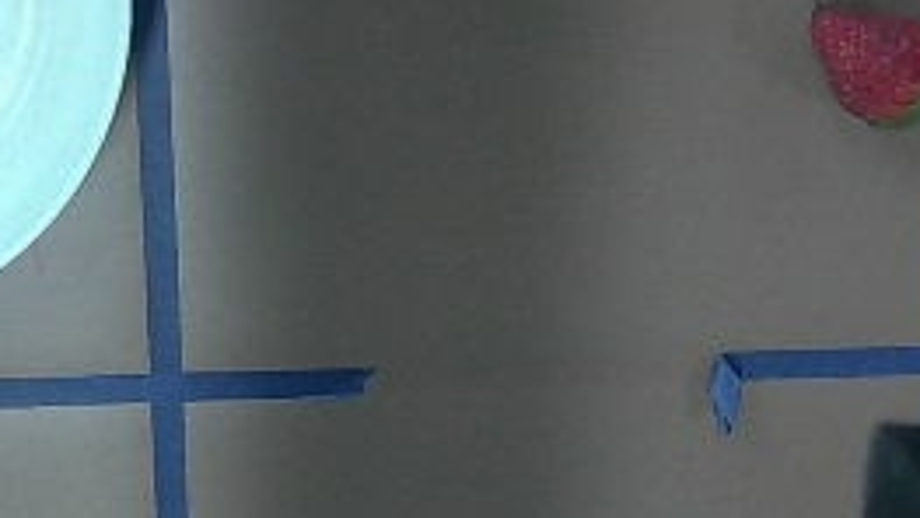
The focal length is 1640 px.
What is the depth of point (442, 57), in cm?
47.1
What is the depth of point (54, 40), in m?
0.46
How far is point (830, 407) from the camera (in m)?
0.51
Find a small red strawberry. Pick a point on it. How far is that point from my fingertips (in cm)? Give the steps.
Where the fingertips would meet: at (370, 472), depth: about 15.9 cm
Small red strawberry: at (890, 71), depth: about 44.8 cm
Forward = object depth - fingertip depth = 44.8 - 15.9 = 28.9 cm
Right of the fingertips: about 16.3 cm
Down from the fingertips: about -3.9 cm
Distance = sqrt(forward^2 + right^2 + down^2) = sqrt(28.9^2 + 16.3^2 + (-3.9)^2) = 33.4 cm
